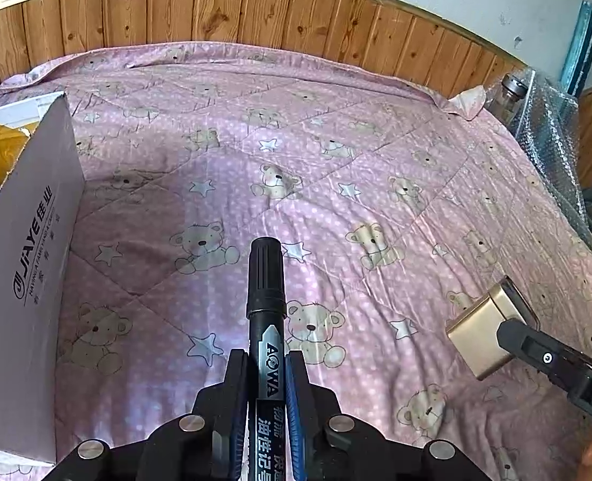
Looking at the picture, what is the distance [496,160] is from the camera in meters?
0.61

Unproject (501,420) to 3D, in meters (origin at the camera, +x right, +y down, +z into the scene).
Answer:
(0.199, 0.160, 0.231)

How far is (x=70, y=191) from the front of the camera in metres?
0.27

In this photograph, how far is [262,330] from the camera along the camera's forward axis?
0.12m

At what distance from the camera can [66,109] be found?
0.24 m

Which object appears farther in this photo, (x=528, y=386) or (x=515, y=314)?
(x=528, y=386)

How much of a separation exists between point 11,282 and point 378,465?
0.681 feet

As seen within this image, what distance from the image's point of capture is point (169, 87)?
507 millimetres

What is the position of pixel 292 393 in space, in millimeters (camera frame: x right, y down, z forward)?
(0, 47, 93)

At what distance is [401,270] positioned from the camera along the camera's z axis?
1.081ft

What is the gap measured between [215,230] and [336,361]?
16.6cm

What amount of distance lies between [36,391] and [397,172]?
0.48 metres

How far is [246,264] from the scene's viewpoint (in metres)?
0.29

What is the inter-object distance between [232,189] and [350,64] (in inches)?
19.68

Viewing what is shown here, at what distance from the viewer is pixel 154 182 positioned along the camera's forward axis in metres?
0.34

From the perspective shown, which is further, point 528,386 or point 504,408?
point 528,386

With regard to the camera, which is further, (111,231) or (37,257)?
(111,231)

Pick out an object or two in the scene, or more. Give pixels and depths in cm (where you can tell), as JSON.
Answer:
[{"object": "black marker pen", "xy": [265, 335], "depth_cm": 11.7}, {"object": "open cardboard box", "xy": [13, 286], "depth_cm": 14.3}, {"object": "glass jar", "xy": [510, 96]}]
